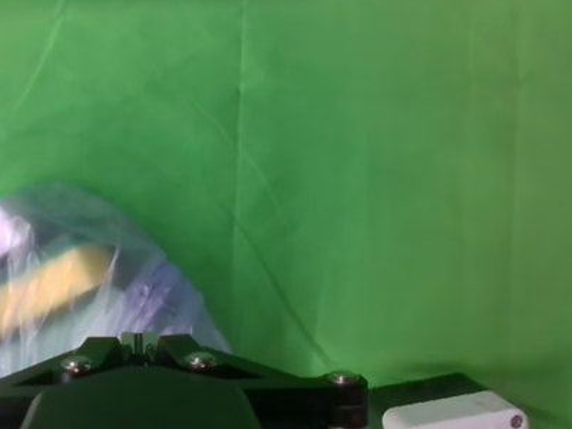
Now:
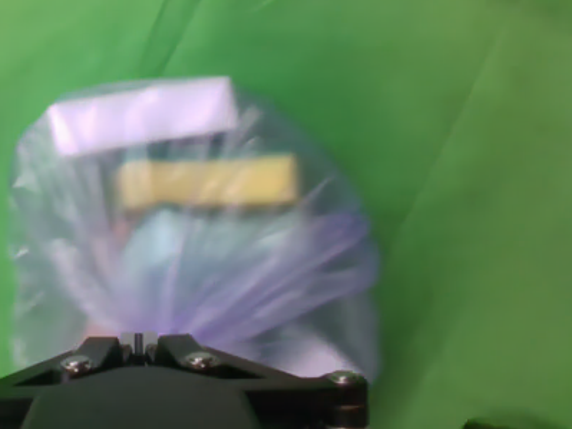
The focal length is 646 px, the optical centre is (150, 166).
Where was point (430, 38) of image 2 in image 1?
[184, 61]
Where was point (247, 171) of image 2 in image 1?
[38, 282]
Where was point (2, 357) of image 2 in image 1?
out of view
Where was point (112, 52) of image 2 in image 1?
out of view
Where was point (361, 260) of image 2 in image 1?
[176, 312]
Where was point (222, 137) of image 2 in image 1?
[7, 259]
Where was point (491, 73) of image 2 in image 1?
[251, 69]
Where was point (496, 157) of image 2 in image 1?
[288, 140]
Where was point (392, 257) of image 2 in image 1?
[237, 270]
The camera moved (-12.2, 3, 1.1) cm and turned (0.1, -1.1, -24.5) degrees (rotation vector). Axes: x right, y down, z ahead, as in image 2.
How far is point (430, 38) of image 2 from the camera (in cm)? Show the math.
In image 1: (184, 61)
Lens distortion: small
With the camera's turn undone = (184, 61) rotated by (-0.1, 1.1, 24.5) degrees = (236, 88)
Parallax in x = 236 - 430 = -194 px
Pixels from centre = 236 - 150 = 86 px
Depth = (focal length * move right - pixels from centre * move ahead) / parallax = (646 * (-12.2) - 86 * 1.1) / (-194) = (-7881.2 - 94.6) / (-194) = -7975.8 / (-194) = 41.1 cm
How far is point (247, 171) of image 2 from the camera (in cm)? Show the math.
In image 1: (38, 282)
Lens distortion: small
With the camera's turn undone = (38, 282) rotated by (-0.1, 1.1, 24.5) degrees = (12, 229)
Parallax in x = 12 - 247 = -235 px
Pixels from centre = 12 - 150 = -138 px
Depth = (focal length * move right - pixels from centre * move ahead) / parallax = (646 * (-12.2) - (-138) * 1.1) / (-235) = (-7881.2 - (-151.8)) / (-235) = -7729.4 / (-235) = 32.9 cm
